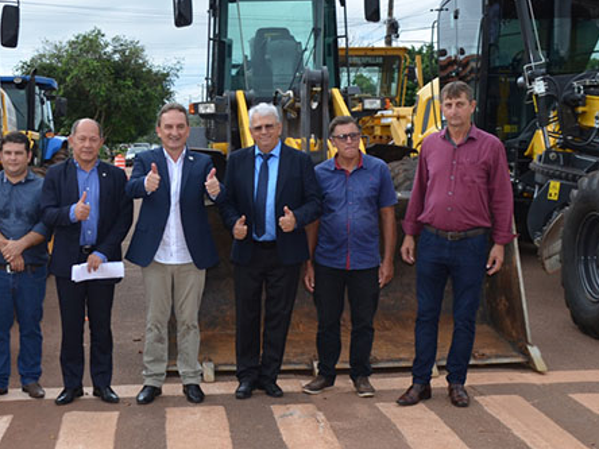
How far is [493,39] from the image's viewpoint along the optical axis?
39.0 feet

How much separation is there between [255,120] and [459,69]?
667cm

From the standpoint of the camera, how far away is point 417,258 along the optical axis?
6.10 meters

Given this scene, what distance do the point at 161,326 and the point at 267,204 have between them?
1087 mm

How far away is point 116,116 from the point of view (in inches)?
1870

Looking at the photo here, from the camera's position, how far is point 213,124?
10.3m

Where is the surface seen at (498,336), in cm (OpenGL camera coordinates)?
(150, -86, -716)

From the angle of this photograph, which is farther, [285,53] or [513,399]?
[285,53]

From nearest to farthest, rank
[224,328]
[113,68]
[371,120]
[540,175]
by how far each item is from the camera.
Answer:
[224,328], [540,175], [371,120], [113,68]

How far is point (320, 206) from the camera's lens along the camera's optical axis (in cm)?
594

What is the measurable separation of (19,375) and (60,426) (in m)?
0.88

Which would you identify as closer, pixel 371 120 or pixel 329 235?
pixel 329 235

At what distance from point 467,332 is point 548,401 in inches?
28.8

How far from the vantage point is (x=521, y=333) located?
695cm

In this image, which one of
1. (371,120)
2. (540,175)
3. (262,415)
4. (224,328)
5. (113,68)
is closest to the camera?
(262,415)

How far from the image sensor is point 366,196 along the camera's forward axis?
6024mm

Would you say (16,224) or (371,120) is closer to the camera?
(16,224)

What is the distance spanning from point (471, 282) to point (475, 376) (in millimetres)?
1013

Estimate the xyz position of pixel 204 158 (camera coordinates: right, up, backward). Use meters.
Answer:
(-0.62, 0.43, -5.89)

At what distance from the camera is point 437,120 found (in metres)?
11.3

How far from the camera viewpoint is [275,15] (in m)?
10.4

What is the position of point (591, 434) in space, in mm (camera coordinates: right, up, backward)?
(1691, -1240, -5551)

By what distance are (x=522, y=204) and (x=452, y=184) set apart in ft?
20.1
